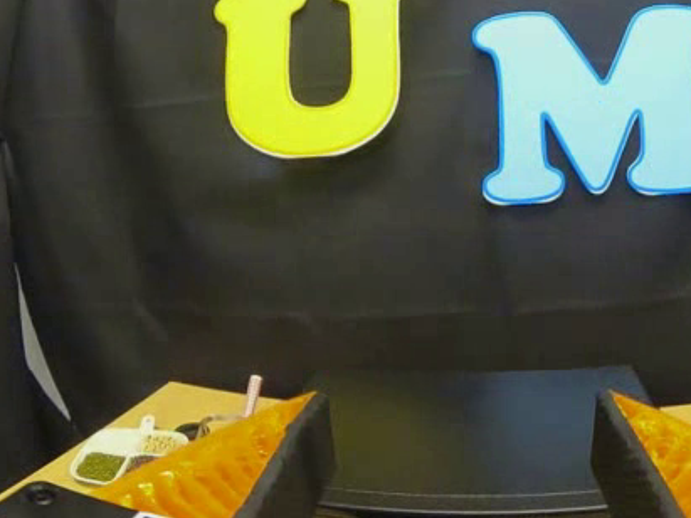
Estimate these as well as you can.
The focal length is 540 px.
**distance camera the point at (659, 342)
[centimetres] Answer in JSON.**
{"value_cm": 69.6}

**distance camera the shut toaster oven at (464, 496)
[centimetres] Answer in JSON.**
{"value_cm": 33.0}

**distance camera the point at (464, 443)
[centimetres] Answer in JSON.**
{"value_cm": 40.0}

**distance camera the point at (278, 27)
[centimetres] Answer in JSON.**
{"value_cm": 74.6}

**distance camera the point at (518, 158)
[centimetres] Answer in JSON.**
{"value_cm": 69.8}

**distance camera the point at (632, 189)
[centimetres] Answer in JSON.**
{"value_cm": 66.6}

